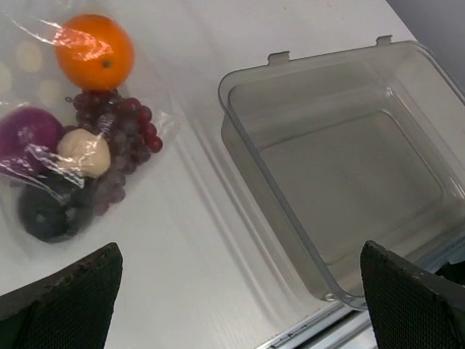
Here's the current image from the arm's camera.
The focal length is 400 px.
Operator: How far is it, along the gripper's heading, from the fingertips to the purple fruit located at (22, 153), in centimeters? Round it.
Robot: 18 centimeters
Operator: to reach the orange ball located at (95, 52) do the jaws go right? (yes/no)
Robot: No
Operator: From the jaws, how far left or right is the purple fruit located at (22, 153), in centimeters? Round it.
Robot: Left 19 centimeters
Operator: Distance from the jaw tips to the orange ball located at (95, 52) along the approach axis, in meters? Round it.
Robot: 0.27 meters
